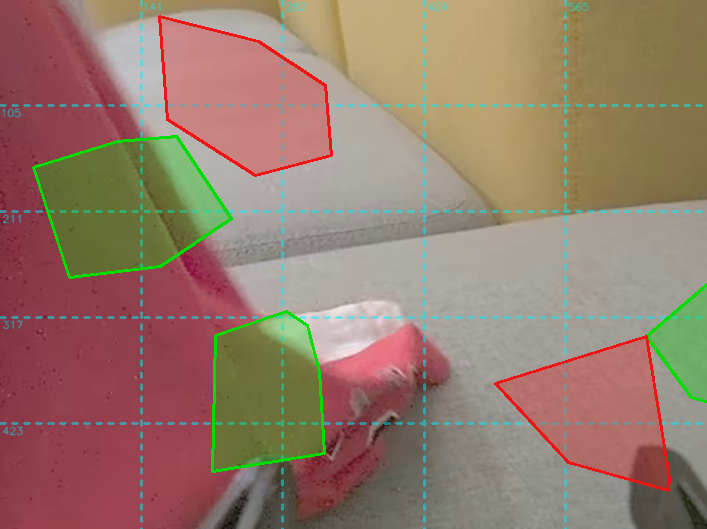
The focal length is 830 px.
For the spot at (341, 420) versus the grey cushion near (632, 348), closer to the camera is the spot at (341, 420).
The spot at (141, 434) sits 22.1 cm from the camera.
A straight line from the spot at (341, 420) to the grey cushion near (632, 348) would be 15.9 cm long.
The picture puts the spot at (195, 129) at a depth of 100.6 cm.
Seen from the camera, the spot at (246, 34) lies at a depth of 212.7 cm.
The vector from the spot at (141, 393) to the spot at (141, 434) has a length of 1.1 cm.
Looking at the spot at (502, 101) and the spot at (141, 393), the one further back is the spot at (502, 101).
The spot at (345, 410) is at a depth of 24.8 cm.
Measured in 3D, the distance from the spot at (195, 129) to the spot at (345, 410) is 80.0 cm.
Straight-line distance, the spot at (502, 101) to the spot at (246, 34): 147.4 cm.
